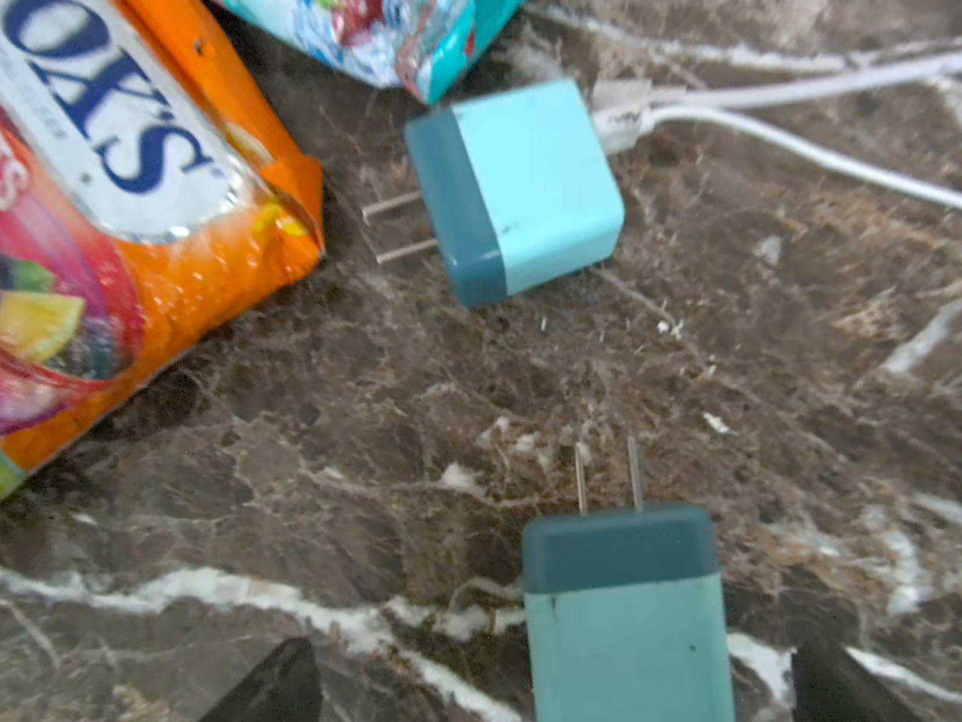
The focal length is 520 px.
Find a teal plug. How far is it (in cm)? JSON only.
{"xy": [625, 633], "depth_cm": 10.4}
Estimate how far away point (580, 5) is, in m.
0.163
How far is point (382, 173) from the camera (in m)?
0.151
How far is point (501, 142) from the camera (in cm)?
12.3
